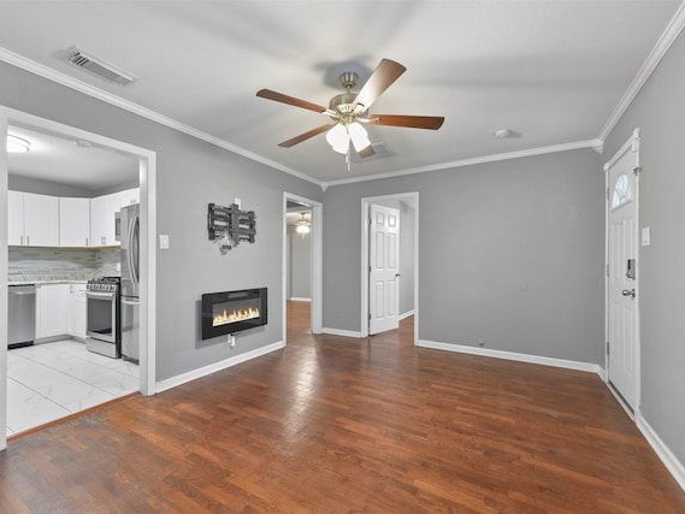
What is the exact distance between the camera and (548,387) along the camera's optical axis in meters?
3.23

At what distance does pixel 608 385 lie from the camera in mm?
3243

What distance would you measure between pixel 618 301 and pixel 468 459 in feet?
7.29

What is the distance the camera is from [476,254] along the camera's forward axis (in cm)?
438

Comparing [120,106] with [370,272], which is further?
[370,272]

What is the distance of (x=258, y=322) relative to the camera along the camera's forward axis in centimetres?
416

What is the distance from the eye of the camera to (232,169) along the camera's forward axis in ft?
12.6

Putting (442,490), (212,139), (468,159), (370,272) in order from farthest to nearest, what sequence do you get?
(370,272) > (468,159) > (212,139) > (442,490)

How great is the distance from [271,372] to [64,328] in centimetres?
375

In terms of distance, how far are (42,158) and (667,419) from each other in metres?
6.51

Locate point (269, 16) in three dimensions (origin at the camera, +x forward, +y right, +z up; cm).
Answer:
(180, -41, 134)

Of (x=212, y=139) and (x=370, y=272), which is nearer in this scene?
(x=212, y=139)

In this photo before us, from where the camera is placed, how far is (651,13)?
1821 millimetres

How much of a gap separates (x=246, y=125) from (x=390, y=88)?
4.98ft

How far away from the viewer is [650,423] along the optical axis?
89.9 inches

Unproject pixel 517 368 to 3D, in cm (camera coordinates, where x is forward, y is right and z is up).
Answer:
(377, 200, -128)

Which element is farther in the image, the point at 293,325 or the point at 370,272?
the point at 293,325

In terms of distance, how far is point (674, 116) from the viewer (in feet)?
6.53

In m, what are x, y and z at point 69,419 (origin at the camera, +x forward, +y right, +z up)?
(2.47, -2.11, -1.26)

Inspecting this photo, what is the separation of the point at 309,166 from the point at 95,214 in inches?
141

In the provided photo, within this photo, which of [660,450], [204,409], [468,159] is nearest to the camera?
[660,450]

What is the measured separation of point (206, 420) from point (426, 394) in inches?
75.0

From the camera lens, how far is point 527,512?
1610 mm
